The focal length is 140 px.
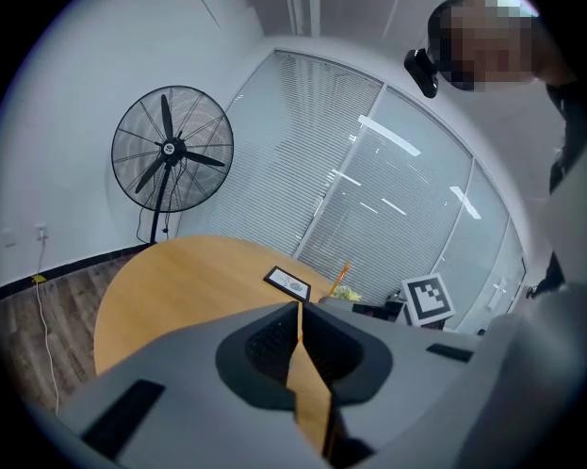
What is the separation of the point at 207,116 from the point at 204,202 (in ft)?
2.151

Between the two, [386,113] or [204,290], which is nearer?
[204,290]

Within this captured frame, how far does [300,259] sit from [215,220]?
743mm

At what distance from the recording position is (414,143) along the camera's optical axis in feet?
2.568

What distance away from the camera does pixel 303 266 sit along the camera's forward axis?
34.99 inches

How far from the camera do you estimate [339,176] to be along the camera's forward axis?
909 millimetres

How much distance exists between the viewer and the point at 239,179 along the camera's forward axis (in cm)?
100.0

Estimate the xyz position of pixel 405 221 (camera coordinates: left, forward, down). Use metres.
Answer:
(-0.827, 0.882, -0.093)

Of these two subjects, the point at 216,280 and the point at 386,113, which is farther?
the point at 386,113

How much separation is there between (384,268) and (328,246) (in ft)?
1.578

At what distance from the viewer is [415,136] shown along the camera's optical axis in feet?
2.526

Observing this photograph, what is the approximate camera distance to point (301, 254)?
3.346 feet

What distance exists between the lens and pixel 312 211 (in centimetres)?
97.2

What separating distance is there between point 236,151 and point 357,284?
139.4 centimetres

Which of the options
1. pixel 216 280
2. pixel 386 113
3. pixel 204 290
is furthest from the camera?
pixel 386 113

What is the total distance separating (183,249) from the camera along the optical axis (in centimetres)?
45.0

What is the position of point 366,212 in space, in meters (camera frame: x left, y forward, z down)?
(-0.505, 0.918, -0.155)

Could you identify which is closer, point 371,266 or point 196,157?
point 196,157

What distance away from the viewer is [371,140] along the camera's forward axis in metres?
0.838

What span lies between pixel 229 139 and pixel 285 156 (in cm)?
39.2

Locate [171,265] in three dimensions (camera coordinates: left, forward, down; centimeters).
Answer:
(36.7, 35.2, 9.3)

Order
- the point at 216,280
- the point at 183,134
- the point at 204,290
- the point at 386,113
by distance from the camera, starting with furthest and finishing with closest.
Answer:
the point at 386,113 > the point at 183,134 > the point at 216,280 > the point at 204,290

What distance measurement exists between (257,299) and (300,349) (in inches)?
7.87
